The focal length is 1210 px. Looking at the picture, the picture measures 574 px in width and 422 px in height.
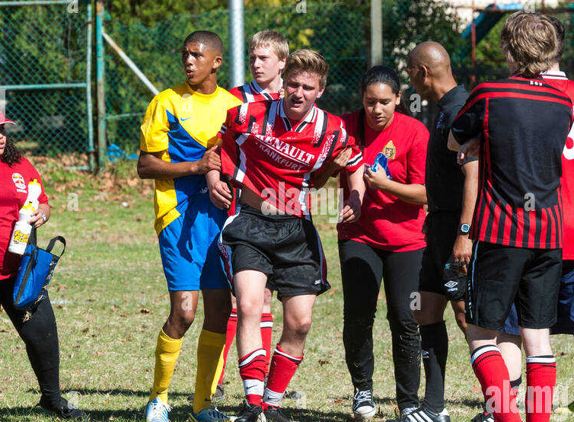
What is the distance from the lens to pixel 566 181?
573 centimetres

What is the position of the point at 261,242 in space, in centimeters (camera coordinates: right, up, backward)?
(-14, -17, -643)

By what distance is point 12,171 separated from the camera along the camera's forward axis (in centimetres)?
659

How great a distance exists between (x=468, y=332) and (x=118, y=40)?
14.1 meters

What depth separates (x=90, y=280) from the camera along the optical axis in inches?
474

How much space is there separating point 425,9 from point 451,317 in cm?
1009

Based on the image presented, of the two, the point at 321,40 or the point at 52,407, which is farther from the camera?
the point at 321,40

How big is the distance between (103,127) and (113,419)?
11505mm

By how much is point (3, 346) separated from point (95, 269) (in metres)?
3.76

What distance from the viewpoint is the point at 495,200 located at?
548 cm

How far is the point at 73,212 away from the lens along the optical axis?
1615cm

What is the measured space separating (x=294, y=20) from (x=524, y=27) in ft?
45.3

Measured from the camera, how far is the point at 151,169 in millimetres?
6611

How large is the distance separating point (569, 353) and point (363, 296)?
294cm

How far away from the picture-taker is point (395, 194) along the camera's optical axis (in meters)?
6.65

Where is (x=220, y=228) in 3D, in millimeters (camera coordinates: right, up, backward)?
(-367, -99, -6665)

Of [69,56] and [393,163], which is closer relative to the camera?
[393,163]

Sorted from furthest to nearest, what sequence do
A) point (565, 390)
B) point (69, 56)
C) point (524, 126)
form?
point (69, 56) → point (565, 390) → point (524, 126)

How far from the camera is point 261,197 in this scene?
6482 millimetres

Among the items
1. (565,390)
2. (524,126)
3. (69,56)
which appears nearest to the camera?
(524,126)

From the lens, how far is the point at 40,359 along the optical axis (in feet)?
21.9

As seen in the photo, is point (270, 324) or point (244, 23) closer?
point (270, 324)

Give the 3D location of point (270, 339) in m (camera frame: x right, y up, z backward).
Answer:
(-0.10, -0.81, -7.58)
